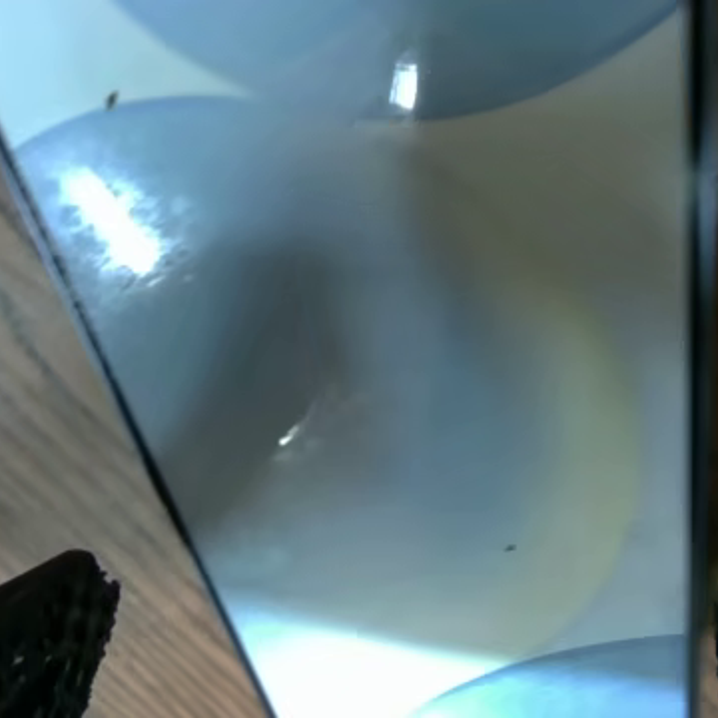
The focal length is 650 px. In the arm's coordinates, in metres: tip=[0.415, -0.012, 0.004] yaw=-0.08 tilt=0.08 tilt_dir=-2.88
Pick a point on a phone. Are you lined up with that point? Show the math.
Phone: pixel (365, 198)
Going straight down, the gripper lands at: (417, 580)
Error right in the picture: about -0.006 m
Error up in the picture: about 0.057 m
Picture right, in the arm's axes = (cos(yaw), sin(yaw)) = (cos(-0.08), sin(-0.08)) = (0.997, -0.080)
Picture up, in the arm's axes = (-sin(yaw), cos(yaw)) = (0.080, 0.997)
Move = error right * picture right + error up * picture up = -0.006 * (0.997, -0.080) + 0.057 * (0.080, 0.997) = (-0.001, 0.057) m
Goal = tip + move = (0.415, -0.012) + (-0.001, 0.057) = (0.414, 0.045) m
Length of the move = sqrt((-0.001)^2 + 0.057^2) = 0.057 m
Lined up (within 0.02 m)? 0.057 >= 0.02, so no
